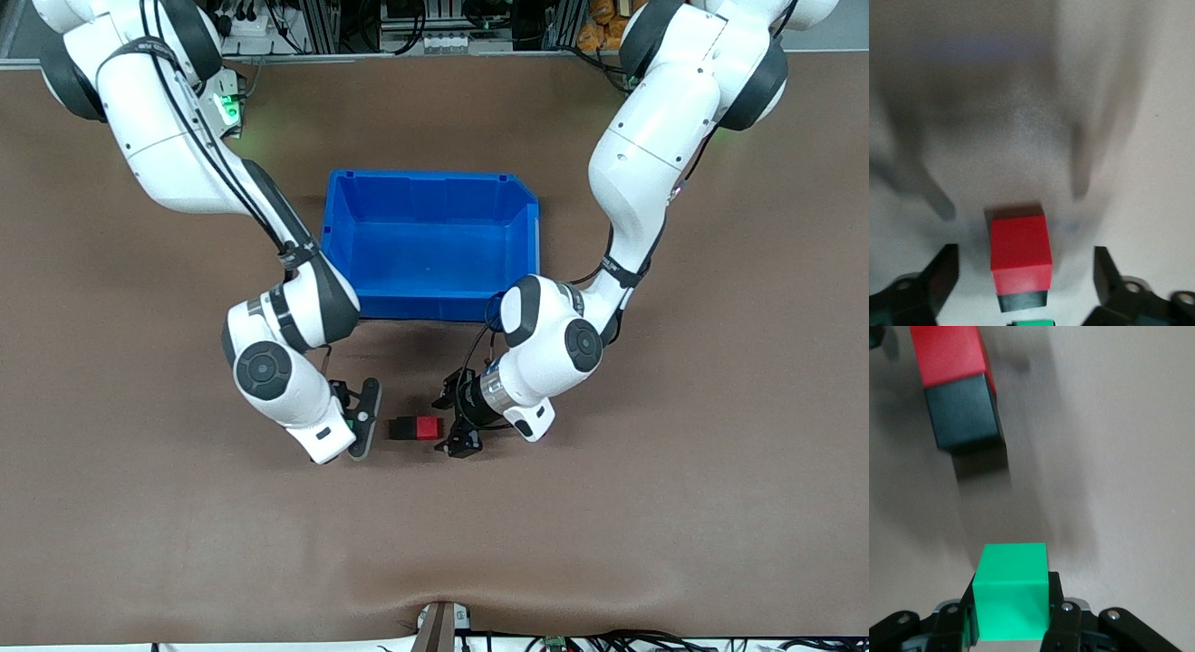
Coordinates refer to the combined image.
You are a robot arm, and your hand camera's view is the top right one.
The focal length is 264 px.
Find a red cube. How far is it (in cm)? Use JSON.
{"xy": [1019, 252], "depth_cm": 14.2}
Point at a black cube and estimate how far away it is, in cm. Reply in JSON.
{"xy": [1025, 299], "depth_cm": 16.1}
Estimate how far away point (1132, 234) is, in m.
0.197
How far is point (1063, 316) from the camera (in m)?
0.315
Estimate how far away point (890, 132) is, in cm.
10.8
